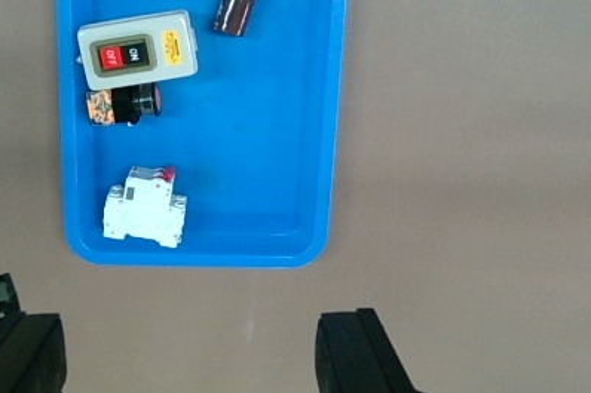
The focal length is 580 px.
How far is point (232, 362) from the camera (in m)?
0.651
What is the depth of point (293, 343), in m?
0.647
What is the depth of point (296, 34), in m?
0.561
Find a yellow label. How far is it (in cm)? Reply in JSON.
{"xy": [171, 37], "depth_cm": 50.8}
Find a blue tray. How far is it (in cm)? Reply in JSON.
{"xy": [247, 126], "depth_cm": 58.3}
